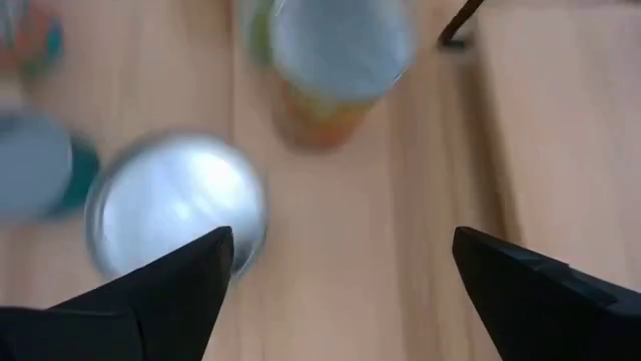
In top-left-origin pixel coordinates, would checking whether the y of the orange-sided can @ [335, 60] is below the y of the silver-topped can @ [175, 207] numerically return true? Answer: yes
Would tapping the silver-topped can @ [175, 207] from the left move it closer to the middle of the image? Answer: yes
Sweeping the silver-topped can @ [175, 207] away from the orange-sided can @ [335, 60] means moving it which way in the image, left or right? Answer: left
